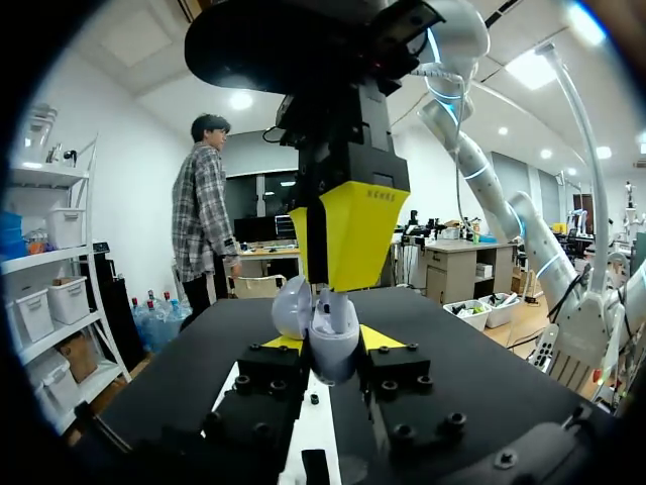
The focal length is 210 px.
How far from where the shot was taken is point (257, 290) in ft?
4.831

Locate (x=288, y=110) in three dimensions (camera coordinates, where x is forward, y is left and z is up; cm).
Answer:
(9.9, 2.5, 7.6)

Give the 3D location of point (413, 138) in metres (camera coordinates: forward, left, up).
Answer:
(2.814, -1.245, 1.665)

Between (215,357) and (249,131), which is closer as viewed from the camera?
(215,357)

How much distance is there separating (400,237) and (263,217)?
1711 mm

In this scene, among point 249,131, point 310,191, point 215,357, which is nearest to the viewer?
point 310,191

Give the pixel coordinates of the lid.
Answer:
[291, 306]

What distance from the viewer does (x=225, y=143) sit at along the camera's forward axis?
109.47 inches

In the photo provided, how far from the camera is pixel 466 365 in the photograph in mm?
255

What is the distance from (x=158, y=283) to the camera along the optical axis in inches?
72.29

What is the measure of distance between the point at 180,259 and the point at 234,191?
240.9 centimetres

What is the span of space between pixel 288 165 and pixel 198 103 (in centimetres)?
159.6

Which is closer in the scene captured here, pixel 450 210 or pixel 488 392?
pixel 488 392

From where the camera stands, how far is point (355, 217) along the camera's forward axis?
6.3cm

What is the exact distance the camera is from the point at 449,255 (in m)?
1.625

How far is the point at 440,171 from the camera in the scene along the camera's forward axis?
9.433 feet

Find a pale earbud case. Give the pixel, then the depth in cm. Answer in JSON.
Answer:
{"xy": [333, 356], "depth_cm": 8.5}

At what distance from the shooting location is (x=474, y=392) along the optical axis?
0.191 metres

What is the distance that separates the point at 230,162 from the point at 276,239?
58.64 inches
